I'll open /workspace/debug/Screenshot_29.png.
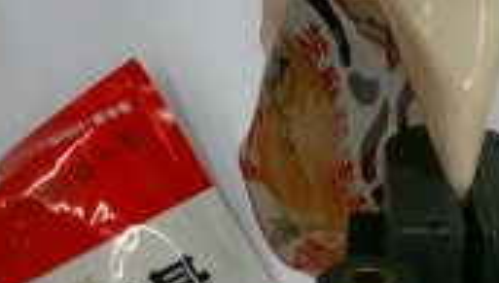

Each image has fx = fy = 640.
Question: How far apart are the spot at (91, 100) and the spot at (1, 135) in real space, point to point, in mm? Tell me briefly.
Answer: Best guess: 41 mm.

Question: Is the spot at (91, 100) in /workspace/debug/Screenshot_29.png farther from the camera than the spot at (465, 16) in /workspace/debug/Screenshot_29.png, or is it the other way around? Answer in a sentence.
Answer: The spot at (91, 100) in /workspace/debug/Screenshot_29.png is further.

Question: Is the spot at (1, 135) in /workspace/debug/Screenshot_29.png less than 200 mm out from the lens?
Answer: No.

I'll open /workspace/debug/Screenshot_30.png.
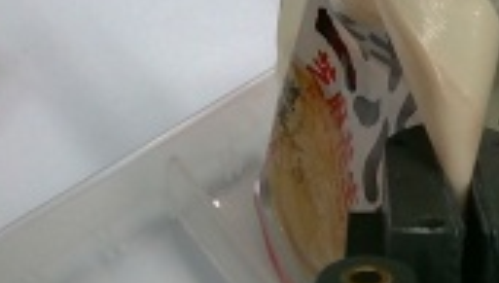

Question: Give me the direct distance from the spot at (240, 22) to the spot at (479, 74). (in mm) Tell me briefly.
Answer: About 196 mm, straight-line.

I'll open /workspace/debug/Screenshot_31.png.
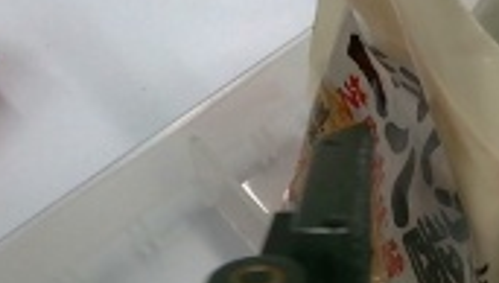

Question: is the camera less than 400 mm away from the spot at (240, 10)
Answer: Yes.

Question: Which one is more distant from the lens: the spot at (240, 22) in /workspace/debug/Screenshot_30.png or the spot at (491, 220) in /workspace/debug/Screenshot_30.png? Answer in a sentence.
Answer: The spot at (240, 22) in /workspace/debug/Screenshot_30.png is farther.

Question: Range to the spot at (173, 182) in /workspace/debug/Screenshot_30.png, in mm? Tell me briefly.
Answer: Maybe 247 mm.

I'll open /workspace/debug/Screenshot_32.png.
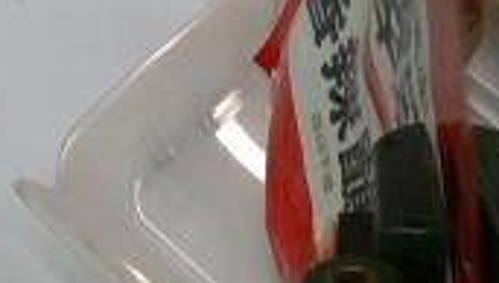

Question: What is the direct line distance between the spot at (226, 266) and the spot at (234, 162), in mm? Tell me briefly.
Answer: 46 mm

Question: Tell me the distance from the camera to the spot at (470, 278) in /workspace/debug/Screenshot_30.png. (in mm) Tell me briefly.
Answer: About 80 mm from the camera.

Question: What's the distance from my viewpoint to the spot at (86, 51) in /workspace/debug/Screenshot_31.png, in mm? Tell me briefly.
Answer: 251 mm from the camera.

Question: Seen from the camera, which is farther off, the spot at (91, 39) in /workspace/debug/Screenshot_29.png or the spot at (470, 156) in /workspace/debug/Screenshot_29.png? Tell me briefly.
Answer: The spot at (91, 39) in /workspace/debug/Screenshot_29.png, by depth.

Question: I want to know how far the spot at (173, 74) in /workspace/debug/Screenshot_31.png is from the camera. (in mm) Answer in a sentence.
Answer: Its depth is about 247 mm.

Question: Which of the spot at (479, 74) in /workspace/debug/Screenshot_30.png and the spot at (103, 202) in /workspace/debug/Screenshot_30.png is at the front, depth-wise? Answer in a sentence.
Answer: The spot at (479, 74) in /workspace/debug/Screenshot_30.png is nearer.

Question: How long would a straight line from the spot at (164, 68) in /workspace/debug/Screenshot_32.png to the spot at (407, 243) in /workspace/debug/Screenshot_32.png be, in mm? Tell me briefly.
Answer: approx 189 mm

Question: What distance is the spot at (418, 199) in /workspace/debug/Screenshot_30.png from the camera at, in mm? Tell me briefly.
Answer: Approximately 81 mm.

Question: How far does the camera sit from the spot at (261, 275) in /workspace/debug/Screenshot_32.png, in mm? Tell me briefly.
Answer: Maybe 267 mm.

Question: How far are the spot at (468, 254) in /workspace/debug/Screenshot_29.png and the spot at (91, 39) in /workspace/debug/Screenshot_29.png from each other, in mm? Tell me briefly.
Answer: Roughly 265 mm.

